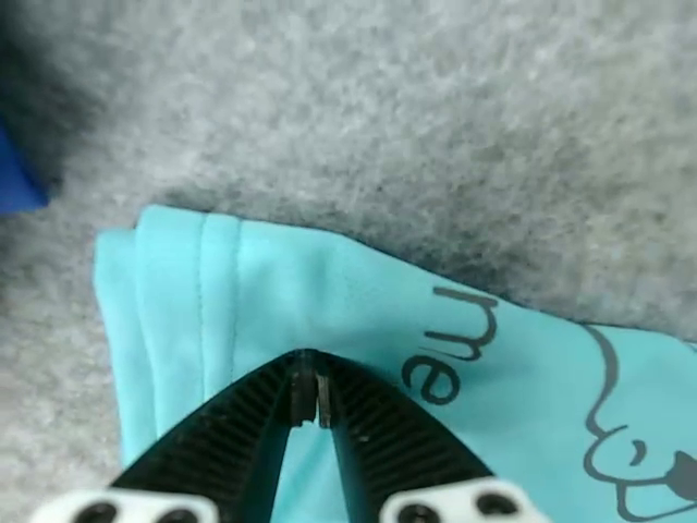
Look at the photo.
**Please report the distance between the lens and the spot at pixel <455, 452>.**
8.8 cm

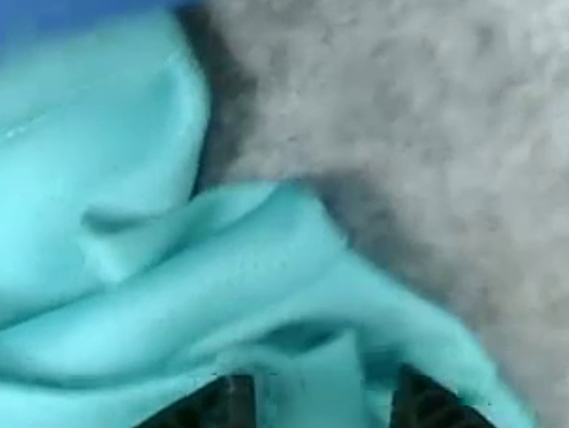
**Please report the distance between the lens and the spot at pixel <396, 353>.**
12.5 cm

